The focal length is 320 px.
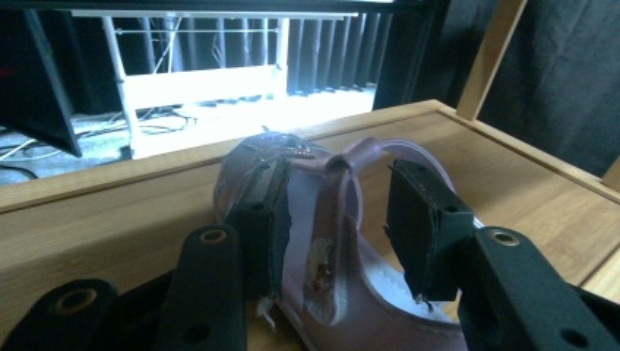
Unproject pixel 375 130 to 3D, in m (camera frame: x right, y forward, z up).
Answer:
(0.061, 0.291, 0.040)

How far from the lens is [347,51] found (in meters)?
2.179

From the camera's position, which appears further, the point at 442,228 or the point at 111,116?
the point at 111,116

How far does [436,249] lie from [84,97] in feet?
7.066

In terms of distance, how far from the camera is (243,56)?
191.8 centimetres

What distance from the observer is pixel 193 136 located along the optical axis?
1774 millimetres

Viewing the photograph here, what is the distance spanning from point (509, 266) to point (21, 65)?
1.657 metres

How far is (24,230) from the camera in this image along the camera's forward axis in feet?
0.528

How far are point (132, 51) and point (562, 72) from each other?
1.924 metres

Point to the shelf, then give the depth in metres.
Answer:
(132, 212), 0.177 metres

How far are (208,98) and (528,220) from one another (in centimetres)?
161.3

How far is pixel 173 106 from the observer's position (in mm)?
2017

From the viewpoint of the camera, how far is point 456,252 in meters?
0.075

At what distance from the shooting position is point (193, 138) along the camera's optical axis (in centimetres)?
175.5

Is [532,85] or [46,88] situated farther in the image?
[46,88]

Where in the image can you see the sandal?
(329,242)

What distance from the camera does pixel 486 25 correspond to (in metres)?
1.223

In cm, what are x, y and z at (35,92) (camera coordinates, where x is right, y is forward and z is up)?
(-109.4, 126.0, 33.0)
